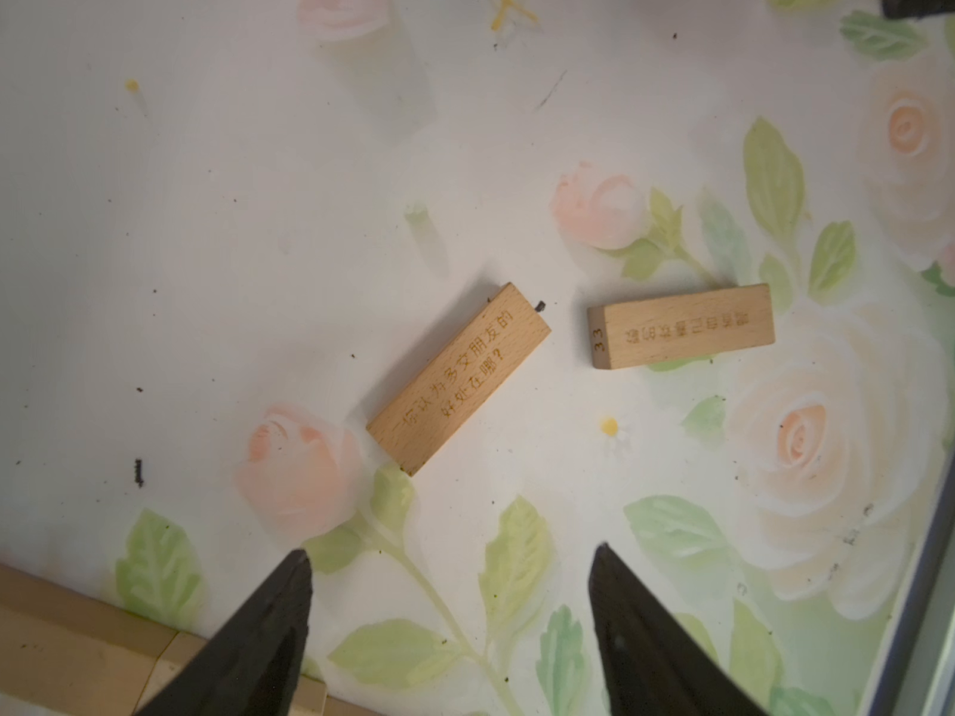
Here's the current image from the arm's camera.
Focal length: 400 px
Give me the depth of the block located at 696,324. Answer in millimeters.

164

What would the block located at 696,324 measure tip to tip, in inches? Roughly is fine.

3

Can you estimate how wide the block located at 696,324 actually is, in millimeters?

24

